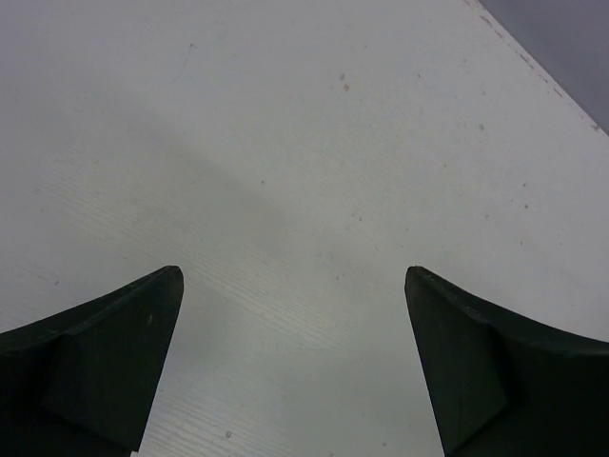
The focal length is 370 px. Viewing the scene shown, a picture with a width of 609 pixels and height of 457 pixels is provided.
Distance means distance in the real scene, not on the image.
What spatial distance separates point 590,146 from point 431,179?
309mm

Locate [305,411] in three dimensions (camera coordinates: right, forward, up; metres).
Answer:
(-0.004, 0.288, -0.141)

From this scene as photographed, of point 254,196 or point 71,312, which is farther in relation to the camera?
point 254,196

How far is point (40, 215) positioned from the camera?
23.6cm

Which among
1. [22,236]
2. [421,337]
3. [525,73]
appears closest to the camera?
[421,337]

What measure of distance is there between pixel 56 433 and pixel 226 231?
0.212m

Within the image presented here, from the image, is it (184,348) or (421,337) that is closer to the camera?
(421,337)

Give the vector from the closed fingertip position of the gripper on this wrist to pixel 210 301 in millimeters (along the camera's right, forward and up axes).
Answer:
(-65, 123, -27)

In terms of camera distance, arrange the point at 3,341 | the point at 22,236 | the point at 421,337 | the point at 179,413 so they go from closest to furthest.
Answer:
the point at 3,341 → the point at 421,337 → the point at 22,236 → the point at 179,413

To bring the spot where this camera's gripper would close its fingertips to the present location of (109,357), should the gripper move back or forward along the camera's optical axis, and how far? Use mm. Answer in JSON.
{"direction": "back", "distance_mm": 52}

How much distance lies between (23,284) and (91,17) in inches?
7.67

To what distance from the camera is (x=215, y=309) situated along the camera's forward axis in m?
0.272

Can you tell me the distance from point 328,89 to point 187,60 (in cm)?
12.6

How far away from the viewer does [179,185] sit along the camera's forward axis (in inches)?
10.84

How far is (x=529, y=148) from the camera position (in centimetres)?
45.9

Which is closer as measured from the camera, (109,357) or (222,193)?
(109,357)

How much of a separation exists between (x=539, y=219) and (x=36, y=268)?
1.637ft

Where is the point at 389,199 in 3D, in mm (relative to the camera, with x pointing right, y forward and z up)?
(75, 355, 31)

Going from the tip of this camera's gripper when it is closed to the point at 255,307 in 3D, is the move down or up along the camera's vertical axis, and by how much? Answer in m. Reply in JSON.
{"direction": "down", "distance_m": 0.033}

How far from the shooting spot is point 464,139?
41.2 centimetres

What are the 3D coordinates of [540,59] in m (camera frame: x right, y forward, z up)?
(0.312, 0.498, 0.234)

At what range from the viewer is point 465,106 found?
1.384 feet

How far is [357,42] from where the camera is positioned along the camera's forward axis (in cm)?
37.0

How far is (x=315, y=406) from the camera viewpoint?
11.52 inches

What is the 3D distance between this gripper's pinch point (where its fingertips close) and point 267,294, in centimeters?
14.6

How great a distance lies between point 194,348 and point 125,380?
16.5cm

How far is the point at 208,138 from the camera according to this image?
29.1cm
